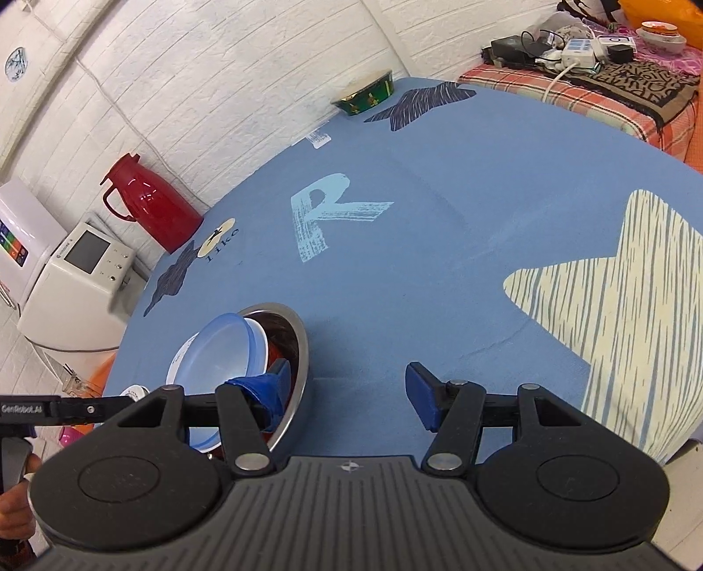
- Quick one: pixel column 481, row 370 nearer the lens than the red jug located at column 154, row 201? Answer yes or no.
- Yes
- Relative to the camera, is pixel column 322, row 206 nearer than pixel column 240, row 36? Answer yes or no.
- Yes
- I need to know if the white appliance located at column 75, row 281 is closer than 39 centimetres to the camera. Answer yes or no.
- No
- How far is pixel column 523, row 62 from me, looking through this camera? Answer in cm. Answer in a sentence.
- I'd estimate 58.2 centimetres.
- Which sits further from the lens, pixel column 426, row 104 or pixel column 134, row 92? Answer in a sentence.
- Pixel column 134, row 92 is farther.
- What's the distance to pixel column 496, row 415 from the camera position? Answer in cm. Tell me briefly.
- Estimated at 7.9 centimetres.
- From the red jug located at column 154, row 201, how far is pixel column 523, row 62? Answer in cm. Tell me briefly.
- 99.2 centimetres or so.
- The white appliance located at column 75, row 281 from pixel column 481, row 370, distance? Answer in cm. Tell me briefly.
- Best guess: 91.7 centimetres.
